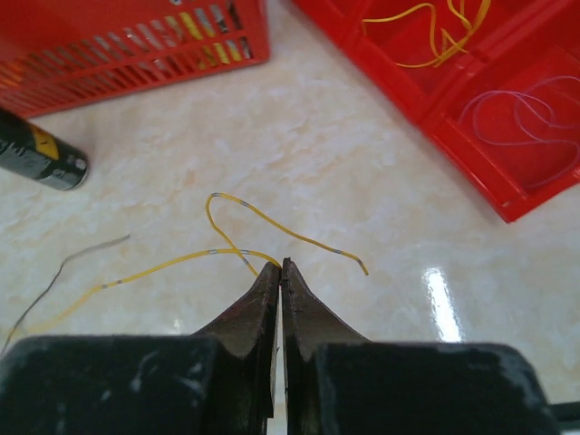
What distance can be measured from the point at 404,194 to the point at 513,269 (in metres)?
0.12

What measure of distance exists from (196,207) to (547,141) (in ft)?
1.19

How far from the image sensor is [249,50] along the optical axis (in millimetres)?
389

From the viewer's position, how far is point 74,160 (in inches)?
16.32

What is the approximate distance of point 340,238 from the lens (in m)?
0.36

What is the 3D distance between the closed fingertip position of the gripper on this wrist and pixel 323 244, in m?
0.21

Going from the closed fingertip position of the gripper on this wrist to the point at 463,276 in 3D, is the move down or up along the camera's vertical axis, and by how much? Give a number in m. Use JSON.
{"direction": "down", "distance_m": 0.032}

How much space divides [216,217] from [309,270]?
11.9 centimetres

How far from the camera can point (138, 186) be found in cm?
42.1

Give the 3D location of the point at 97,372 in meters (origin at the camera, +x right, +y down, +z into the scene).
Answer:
(-0.017, 0.014, 0.032)

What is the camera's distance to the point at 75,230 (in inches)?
16.78

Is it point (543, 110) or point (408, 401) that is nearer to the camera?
point (408, 401)

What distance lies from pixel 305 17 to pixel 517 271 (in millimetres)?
361

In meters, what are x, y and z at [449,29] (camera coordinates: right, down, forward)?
(0.167, -0.199, 0.366)

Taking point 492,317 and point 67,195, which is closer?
point 492,317

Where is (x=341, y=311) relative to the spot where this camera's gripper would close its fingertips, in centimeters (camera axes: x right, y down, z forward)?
(5.3, 6.7, 19.3)

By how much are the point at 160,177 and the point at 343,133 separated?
8.52 inches

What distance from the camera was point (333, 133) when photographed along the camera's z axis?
385mm

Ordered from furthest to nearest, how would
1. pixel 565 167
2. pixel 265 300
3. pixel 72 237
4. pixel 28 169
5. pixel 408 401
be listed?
pixel 72 237, pixel 28 169, pixel 565 167, pixel 265 300, pixel 408 401

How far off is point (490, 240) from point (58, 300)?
18.51 inches

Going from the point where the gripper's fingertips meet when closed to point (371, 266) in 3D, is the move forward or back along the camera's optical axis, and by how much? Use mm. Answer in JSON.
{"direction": "forward", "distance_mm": 197}

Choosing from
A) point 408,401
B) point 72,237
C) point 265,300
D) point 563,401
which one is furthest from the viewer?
point 72,237

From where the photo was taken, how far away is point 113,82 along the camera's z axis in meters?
0.42

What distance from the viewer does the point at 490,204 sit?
311 millimetres

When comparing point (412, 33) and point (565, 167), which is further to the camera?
point (412, 33)

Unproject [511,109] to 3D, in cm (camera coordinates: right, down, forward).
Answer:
(22.0, -11.0, 34.9)

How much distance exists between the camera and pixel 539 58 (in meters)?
0.35
